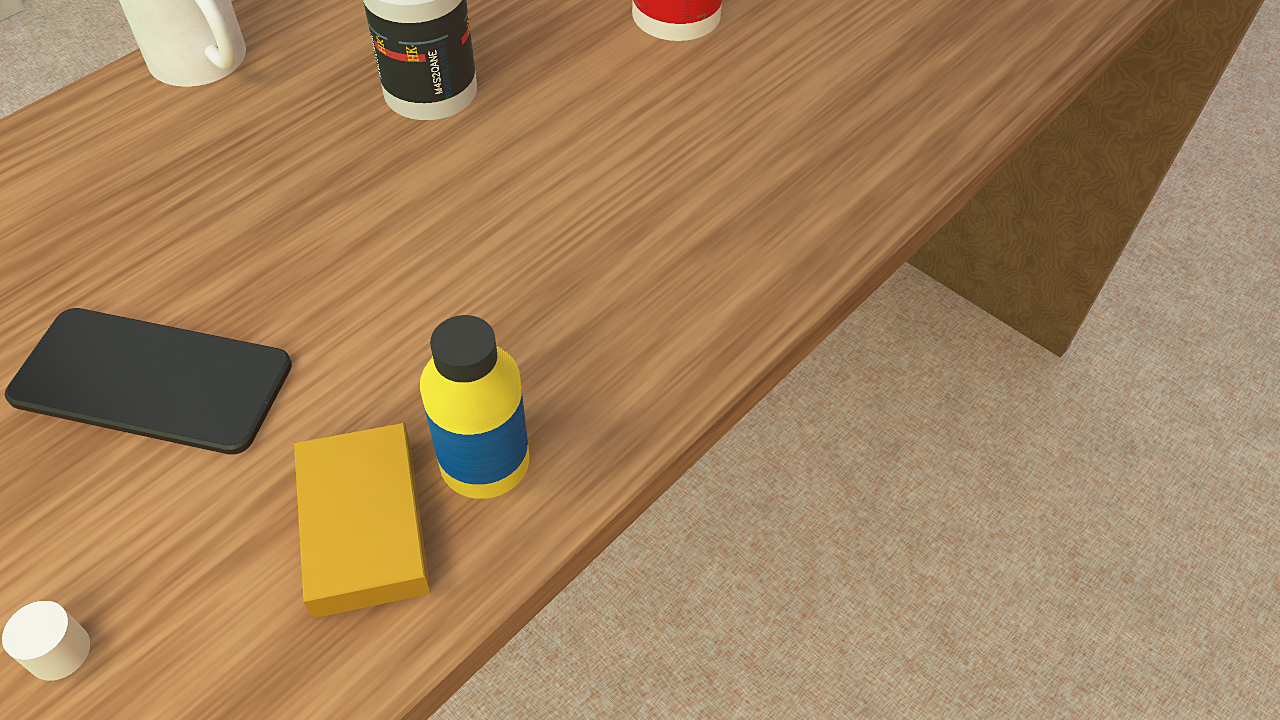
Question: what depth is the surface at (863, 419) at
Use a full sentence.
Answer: The range from the camera to the surface at (863, 419) is 160.8 centimeters.

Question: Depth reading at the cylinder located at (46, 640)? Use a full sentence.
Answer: The cylinder located at (46, 640) is at a depth of 49.2 centimeters.

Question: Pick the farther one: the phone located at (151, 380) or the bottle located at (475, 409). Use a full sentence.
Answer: Of the phone located at (151, 380) and the bottle located at (475, 409), the more distant from the viewpoint is the phone.

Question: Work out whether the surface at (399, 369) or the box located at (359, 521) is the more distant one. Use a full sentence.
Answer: When the surface at (399, 369) and the box located at (359, 521) are compared by camera distance, the farther is the surface at (399, 369).

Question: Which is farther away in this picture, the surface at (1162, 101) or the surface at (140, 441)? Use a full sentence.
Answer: Given the surface at (1162, 101) and the surface at (140, 441), the farther one from the lens is the surface at (1162, 101).

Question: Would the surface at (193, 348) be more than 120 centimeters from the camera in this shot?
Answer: No

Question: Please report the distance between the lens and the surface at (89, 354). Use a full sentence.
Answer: The surface at (89, 354) sits 61.1 centimeters from the camera.

